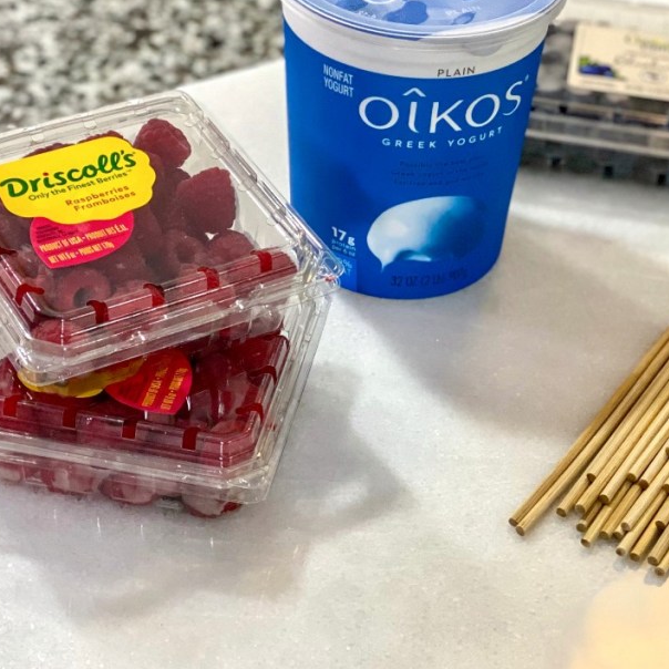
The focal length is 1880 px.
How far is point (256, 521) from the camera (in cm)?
67.3
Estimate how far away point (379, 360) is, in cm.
73.6
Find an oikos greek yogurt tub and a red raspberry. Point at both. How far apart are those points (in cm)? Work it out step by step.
Oikos greek yogurt tub: at (412, 80), depth: about 68.3 cm
Red raspberry: at (207, 201), depth: about 69.7 cm
Gap in the image plane: about 8.8 cm
Depth gap = 69.7 - 68.3 = 1.4 cm
Distance = sqrt(gap in the image plane^2 + depth gap^2) = sqrt(8.8^2 + 1.4^2) = 8.9 cm
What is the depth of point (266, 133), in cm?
83.7
